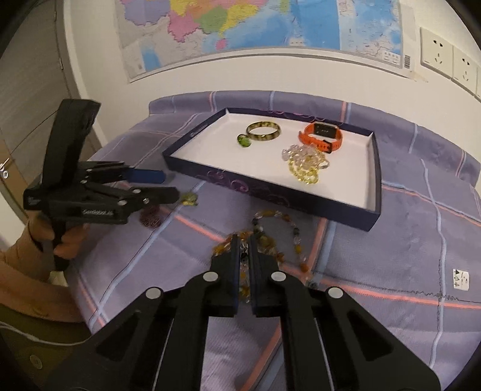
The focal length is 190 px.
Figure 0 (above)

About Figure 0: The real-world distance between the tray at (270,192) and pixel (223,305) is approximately fifteen centimetres.
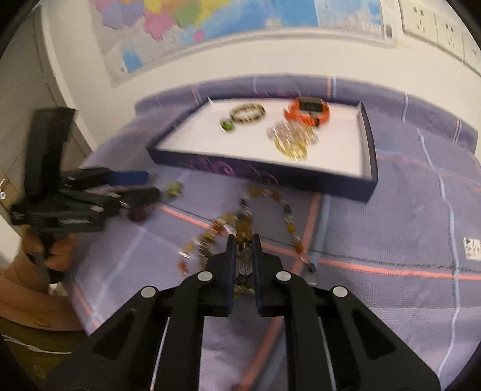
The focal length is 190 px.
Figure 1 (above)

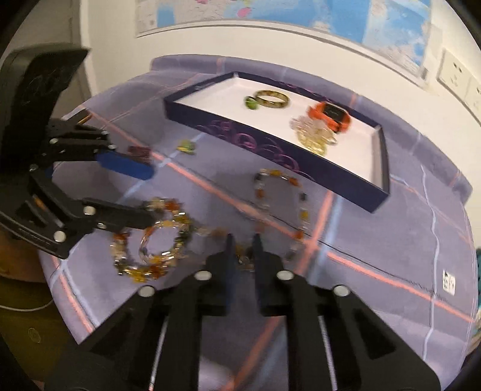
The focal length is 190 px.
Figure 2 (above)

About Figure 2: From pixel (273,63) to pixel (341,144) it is twenty-eight centimetres.
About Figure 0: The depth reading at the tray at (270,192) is twenty centimetres.
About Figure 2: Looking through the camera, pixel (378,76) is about twenty-four centimetres away.
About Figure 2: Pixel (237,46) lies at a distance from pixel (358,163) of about forty-one centimetres.
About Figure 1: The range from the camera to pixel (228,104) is thirty-four centimetres.
